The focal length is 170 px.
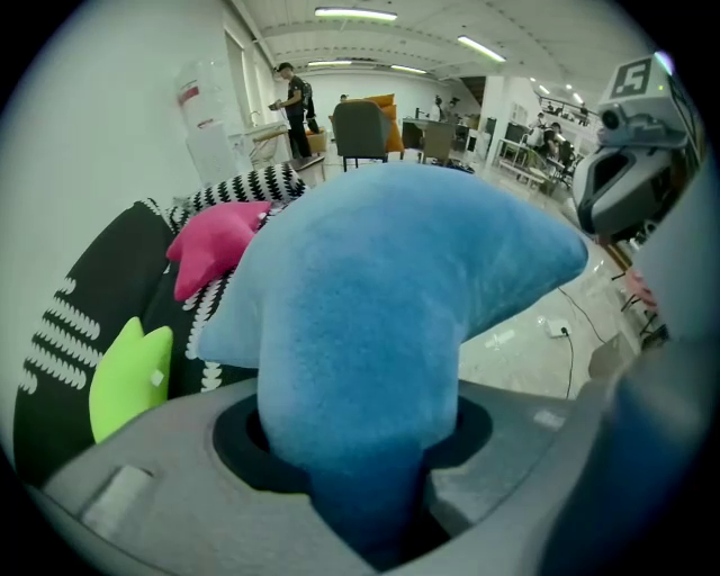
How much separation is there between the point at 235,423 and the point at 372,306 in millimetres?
78

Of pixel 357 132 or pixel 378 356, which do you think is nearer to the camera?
pixel 378 356

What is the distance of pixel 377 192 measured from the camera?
7.4 centimetres

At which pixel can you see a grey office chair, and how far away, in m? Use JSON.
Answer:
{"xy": [361, 131], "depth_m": 1.031}

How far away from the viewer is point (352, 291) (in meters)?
0.065

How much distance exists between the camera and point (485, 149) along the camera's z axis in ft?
11.933

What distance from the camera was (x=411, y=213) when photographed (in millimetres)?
73

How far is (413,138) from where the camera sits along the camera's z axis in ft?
8.638

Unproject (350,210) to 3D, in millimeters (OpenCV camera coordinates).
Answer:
(-4, -33, 72)

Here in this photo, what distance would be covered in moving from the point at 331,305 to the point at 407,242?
0.041 m

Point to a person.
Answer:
(296, 97)

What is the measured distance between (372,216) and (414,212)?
2.0 centimetres

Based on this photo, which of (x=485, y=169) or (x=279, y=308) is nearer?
(x=279, y=308)

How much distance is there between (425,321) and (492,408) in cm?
4.7

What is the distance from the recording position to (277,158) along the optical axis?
165.9 cm

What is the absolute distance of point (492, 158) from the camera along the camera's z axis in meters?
3.567

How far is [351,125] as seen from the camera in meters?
1.007

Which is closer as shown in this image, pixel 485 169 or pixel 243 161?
pixel 243 161

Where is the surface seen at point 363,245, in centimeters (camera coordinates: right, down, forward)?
(0.2, -1.6, 6.8)
